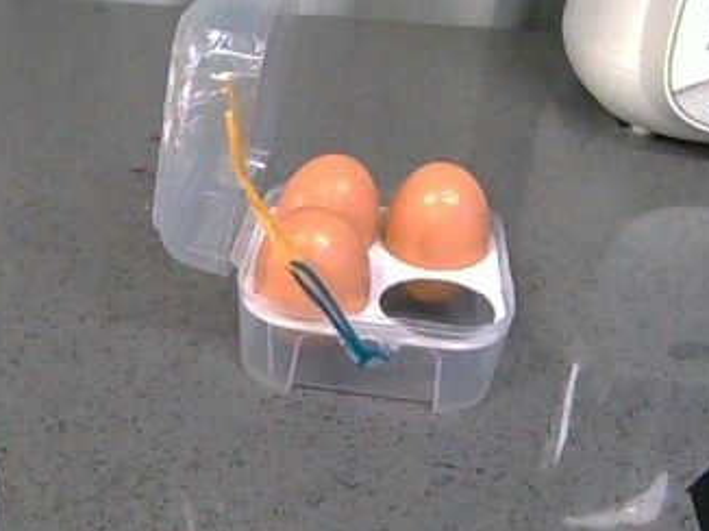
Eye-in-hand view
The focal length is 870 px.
what is distance between point (190, 25) and point (283, 471)
Give it in m. Round it. Answer: Somewhere around 0.14 m.
If you measured straight from point (666, 168) to point (505, 468) with a ruler, what would you get? Give it in m. Round it. Answer: The distance is about 0.29 m.
Point (272, 290) to point (185, 375), how far? Give it in m. Round it. Answer: About 0.05 m, straight-line.
Let me know whether point (190, 25) is farther from the camera than 0.5 m. Write 1 for yes and 0 for no. Answer: 0
What's the depth to point (505, 468)? Give it in m. Round it. Answer: About 0.29 m.
